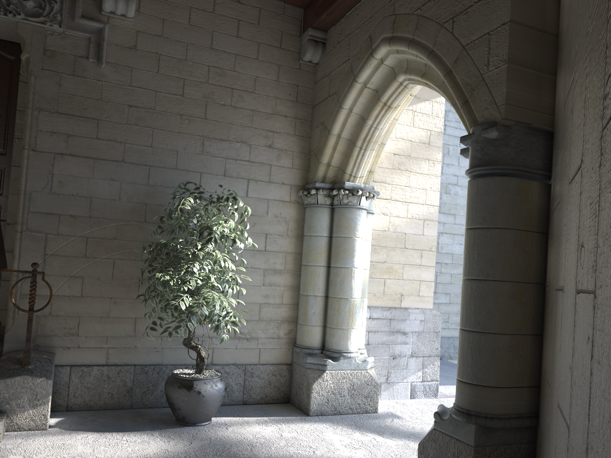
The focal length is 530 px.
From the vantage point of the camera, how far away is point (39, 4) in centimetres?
349

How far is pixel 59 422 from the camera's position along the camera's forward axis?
328cm

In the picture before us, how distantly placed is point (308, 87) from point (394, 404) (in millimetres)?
2692

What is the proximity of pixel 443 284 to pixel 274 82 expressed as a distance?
13.5 feet

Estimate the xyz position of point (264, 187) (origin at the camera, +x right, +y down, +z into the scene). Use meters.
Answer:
(-0.32, -0.51, 4.12)

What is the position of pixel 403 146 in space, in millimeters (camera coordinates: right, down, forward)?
(856, -941, 4638)

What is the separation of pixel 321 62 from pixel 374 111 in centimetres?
81

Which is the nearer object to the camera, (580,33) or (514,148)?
(580,33)

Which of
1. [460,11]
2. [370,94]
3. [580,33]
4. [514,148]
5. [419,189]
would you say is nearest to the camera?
[580,33]

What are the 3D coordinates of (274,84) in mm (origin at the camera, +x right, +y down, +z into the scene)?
(-242, -1331, 4156)

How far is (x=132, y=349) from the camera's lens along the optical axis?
12.2 ft

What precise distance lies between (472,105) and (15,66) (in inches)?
154

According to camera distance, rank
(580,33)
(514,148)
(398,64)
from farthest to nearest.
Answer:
(398,64), (514,148), (580,33)

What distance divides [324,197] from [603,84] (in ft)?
9.91

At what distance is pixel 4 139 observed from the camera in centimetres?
445

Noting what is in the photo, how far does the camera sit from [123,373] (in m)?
3.67

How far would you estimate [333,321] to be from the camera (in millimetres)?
3982

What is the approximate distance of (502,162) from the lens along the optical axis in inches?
92.2

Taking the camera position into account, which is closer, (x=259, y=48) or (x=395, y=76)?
(x=395, y=76)

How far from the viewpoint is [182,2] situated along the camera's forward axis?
3.87 meters

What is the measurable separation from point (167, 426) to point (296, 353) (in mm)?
1150

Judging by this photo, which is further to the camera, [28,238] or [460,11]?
[28,238]

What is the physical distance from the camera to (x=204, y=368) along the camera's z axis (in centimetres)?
367
